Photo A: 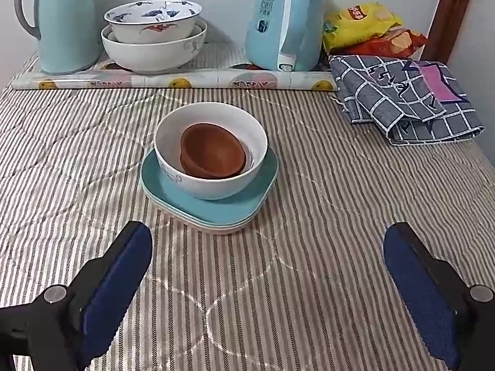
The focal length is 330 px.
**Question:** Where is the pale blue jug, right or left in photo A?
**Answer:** left

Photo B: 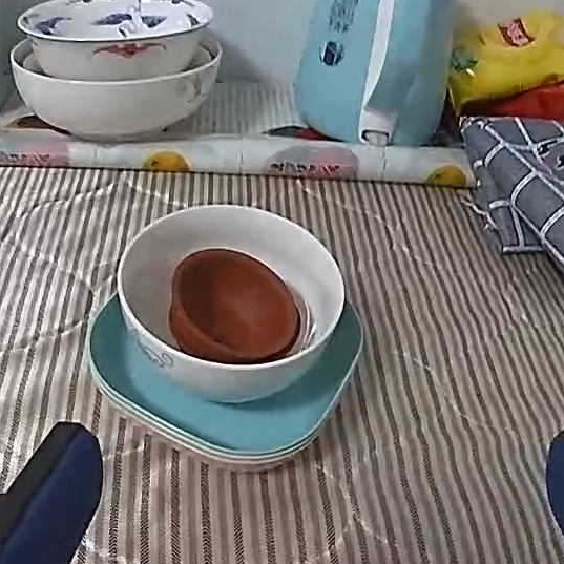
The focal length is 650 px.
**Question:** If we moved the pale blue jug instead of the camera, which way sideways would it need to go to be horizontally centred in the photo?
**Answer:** left

